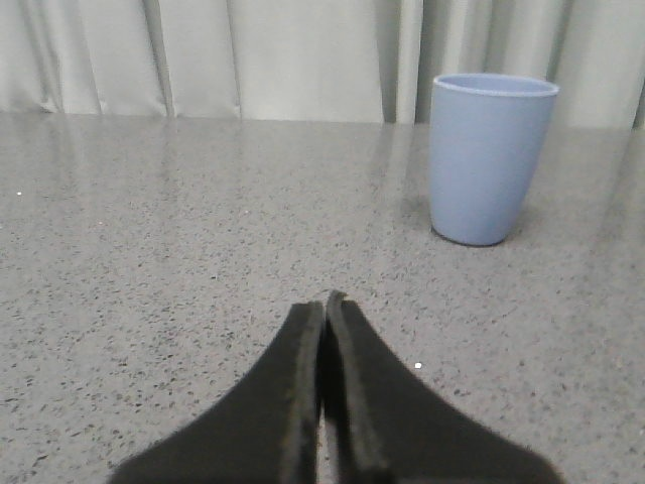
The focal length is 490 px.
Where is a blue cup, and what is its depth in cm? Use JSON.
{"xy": [489, 118], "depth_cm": 30.0}
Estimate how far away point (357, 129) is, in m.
0.641
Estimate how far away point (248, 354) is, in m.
0.234
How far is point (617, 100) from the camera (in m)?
0.687
